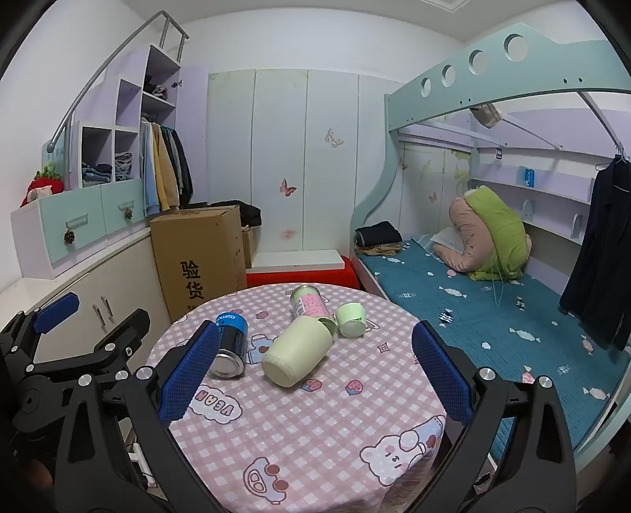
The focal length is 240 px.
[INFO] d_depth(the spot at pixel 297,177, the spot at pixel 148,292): 72.4 cm
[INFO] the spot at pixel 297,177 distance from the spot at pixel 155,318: 136.2 cm
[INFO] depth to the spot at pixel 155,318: 108.9 cm
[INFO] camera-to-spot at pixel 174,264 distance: 112.5 cm
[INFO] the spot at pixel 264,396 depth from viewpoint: 31.5 cm
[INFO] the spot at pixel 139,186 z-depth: 105.9 cm
